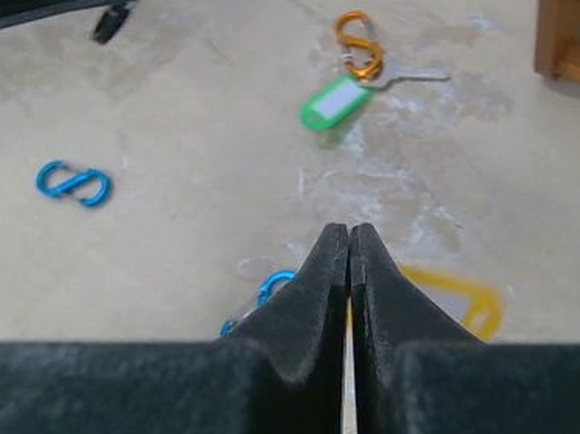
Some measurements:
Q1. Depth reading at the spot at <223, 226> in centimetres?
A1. 34.0 cm

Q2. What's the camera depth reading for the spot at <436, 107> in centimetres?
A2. 32.6 cm

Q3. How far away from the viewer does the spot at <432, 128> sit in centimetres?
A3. 32.2 cm

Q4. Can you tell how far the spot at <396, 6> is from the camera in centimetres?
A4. 36.0 cm

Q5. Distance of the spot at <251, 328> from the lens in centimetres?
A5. 8.6 cm

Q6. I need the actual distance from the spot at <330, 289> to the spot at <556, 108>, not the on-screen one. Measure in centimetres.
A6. 25.3 cm

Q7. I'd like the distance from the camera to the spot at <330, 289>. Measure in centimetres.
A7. 10.0 cm

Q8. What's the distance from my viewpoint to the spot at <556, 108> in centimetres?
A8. 30.4 cm

